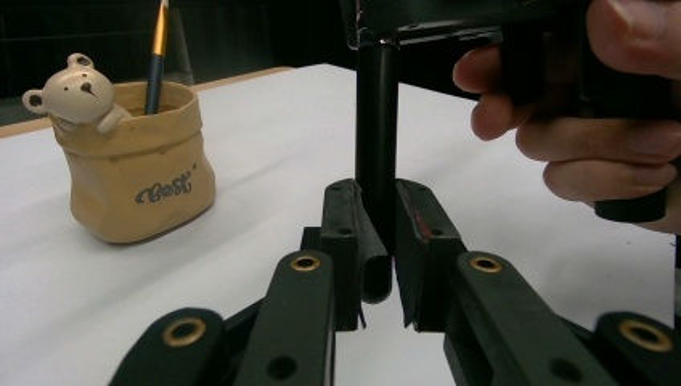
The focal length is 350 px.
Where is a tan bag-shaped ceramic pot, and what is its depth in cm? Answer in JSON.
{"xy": [143, 177], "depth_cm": 19.4}
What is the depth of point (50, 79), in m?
0.158
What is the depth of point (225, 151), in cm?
32.3
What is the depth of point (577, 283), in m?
0.199
